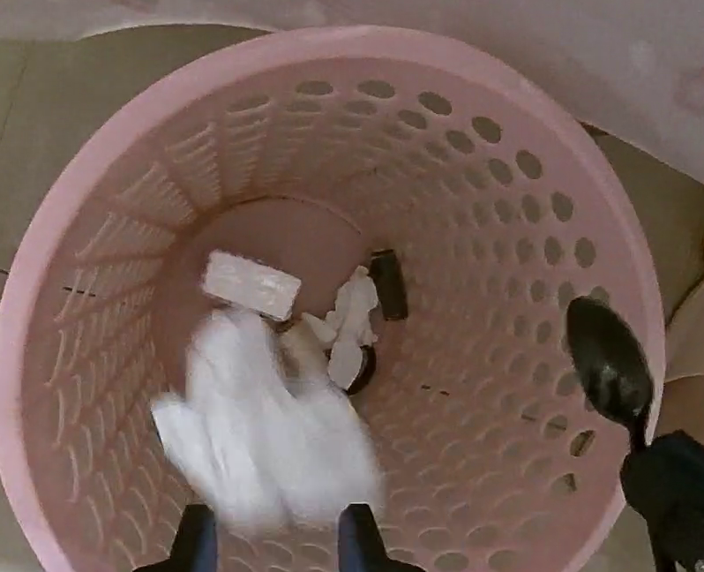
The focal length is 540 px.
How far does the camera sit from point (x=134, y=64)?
312mm
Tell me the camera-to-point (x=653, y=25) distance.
112mm
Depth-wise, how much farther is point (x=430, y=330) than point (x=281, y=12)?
165mm
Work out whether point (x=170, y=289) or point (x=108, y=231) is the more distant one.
Point (x=170, y=289)
